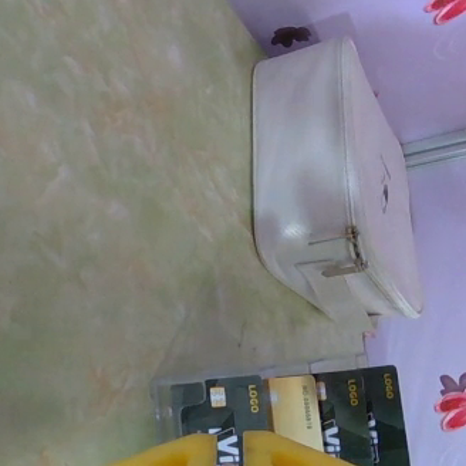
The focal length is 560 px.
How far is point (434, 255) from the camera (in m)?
0.793
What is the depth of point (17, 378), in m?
0.233
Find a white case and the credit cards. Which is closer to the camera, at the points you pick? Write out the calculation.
White case: at (333, 196), depth ≈ 44.6 cm
Credit cards: at (296, 409), depth ≈ 32.4 cm
Compare the depths: 32.4 < 44.6
Closer to the camera: credit cards
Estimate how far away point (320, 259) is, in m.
0.459
